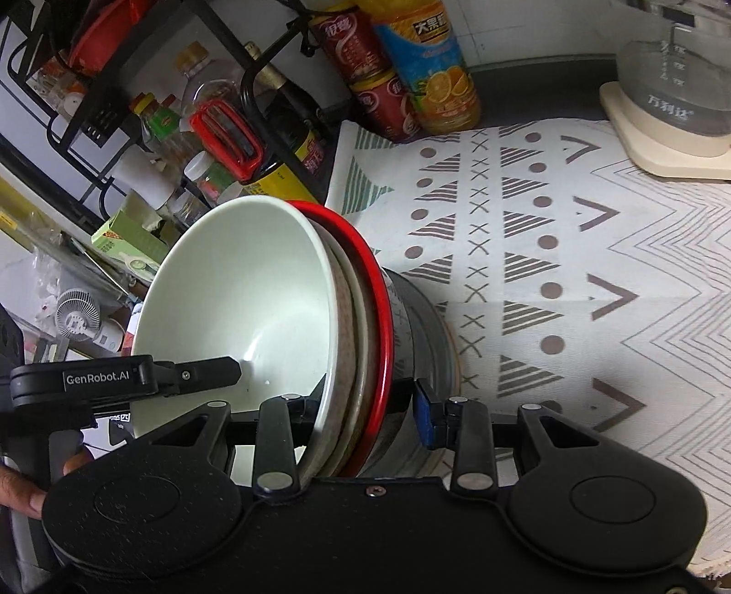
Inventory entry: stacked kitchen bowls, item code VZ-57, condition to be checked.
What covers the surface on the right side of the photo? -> The surface is covered by a whitish cloth or mat printed with geometric patterns.
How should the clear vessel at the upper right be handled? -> It should be lifted steadily and kept upright, as it may be fragile.
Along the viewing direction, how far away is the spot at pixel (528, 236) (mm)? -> 272
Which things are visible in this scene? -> Nested bowls, bottles, cans, a small fan, a black rack, a glass vessel and a gripper.
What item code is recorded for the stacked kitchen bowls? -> VZ-57
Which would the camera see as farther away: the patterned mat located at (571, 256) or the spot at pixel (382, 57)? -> spot at pixel (382, 57)
